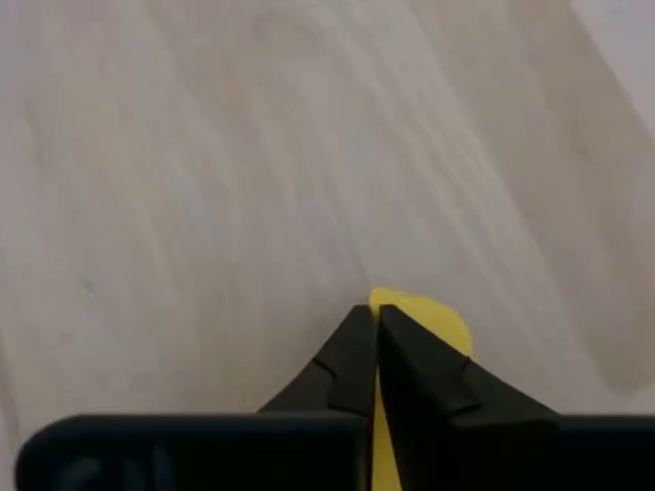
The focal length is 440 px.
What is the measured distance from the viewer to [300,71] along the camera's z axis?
113 mm

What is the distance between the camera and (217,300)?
10.3 centimetres

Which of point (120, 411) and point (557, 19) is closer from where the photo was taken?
point (120, 411)

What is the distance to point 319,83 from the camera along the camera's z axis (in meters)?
0.11

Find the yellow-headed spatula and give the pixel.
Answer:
[427,323]

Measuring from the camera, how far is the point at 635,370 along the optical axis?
0.371ft

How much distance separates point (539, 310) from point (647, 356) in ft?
0.11

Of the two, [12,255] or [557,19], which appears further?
[557,19]

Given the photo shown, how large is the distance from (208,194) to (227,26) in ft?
0.14

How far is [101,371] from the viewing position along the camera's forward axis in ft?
0.32

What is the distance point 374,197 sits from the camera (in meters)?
0.11

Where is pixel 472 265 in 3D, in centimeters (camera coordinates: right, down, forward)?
(3.7, 0.5, 11.1)

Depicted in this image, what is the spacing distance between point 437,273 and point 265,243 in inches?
1.70

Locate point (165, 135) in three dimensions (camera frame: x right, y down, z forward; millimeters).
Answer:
(-39, -27, 107)

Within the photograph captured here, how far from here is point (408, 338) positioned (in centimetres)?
8.4

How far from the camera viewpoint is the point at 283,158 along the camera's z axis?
10.9 centimetres
